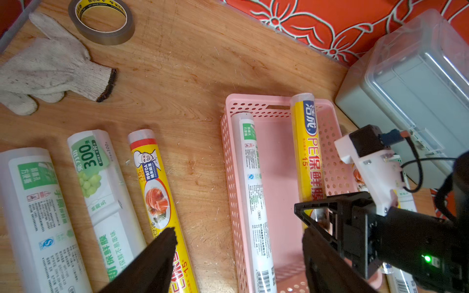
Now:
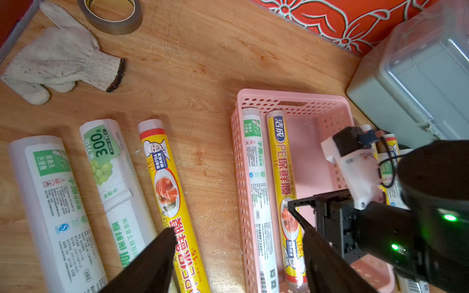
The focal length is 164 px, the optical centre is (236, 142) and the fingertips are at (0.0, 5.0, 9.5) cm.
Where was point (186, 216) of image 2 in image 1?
[177, 227]
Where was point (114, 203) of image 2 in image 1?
[102, 216]
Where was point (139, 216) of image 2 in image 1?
[127, 228]
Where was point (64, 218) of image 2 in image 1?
[49, 233]
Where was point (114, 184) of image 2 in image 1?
[103, 196]
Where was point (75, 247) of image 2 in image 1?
[60, 264]
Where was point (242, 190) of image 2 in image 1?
[232, 201]
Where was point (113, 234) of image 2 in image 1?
[100, 247]
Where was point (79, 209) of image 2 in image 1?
[65, 222]
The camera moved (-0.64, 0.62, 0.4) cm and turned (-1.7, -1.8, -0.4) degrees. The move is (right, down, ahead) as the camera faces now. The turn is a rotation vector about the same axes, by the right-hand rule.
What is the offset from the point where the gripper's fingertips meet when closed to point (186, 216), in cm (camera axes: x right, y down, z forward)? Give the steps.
Match in image 1: (177, 227)
Lens distortion: small
Corrected for the turn = (177, 227) rotated by (1.7, 1.8, 0.4) degrees = (183, 220)
Shift in y = 220 - 216 = 4 px, too small to triangulate
Estimated depth ≈ 25.3 cm
Right of the camera ≈ -7.7 cm
Down from the camera ≈ 10.7 cm
From the fingertips = (right, down, depth) - fingertips = (-7.7, 10.7, 25.3) - (0.0, 5.0, 9.5) = (-7.7, 5.7, 15.8) cm
If I closed now, would that point be between the fingertips? no
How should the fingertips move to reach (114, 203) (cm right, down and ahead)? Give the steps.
Match in image 1: (102, 216)
Lens distortion: small
Corrected for the turn = (102, 216) rotated by (1.7, 1.8, 0.4) degrees = (111, 208)
Shift in y = 208 - 203 = 5 px, too small to triangulate
Estimated depth ≈ 21.9 cm
Right of the camera ≈ -16.3 cm
Down from the camera ≈ 7.7 cm
From the fingertips = (right, down, depth) - fingertips = (-16.3, 7.7, 21.9) - (0.0, 5.0, 9.5) = (-16.3, 2.7, 12.4) cm
If I closed now, would that point be between the fingertips? no
